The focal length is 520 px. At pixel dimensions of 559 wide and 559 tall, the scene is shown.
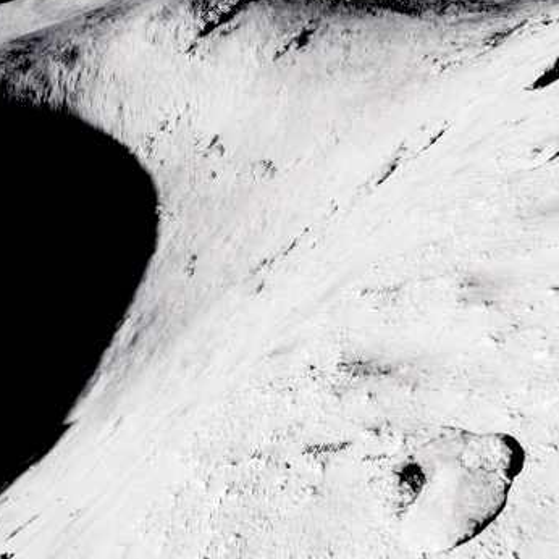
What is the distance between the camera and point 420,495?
1.88 meters

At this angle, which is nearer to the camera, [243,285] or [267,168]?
[243,285]

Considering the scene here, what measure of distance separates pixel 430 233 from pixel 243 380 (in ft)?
8.73

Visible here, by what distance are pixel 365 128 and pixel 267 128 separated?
14861mm

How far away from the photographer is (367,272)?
6.13 metres

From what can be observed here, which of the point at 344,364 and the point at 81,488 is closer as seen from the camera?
the point at 344,364

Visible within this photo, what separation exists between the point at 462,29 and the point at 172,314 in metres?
30.8

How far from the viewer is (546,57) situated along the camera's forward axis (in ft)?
42.4

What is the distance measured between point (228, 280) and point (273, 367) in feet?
83.2

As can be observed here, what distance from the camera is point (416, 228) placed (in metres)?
6.51

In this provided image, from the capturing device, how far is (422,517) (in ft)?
5.81

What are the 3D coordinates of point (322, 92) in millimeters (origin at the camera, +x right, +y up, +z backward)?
(3656, 16508, -43968)

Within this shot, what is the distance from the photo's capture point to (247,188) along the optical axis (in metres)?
41.3

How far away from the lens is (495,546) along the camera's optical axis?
7.40ft

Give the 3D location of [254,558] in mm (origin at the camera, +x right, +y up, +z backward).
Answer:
(-155, -1469, -3012)

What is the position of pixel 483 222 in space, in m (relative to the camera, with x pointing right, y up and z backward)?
(2.03, 0.61, -5.35)

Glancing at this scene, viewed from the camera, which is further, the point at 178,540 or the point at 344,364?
the point at 344,364

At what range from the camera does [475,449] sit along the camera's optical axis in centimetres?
185

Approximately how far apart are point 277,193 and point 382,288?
106ft

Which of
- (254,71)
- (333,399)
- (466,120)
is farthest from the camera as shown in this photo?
(254,71)

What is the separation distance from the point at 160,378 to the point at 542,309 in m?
21.7

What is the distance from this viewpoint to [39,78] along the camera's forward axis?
64.1 m

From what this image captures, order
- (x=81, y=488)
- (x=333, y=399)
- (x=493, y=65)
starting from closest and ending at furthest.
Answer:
(x=333, y=399) < (x=81, y=488) < (x=493, y=65)
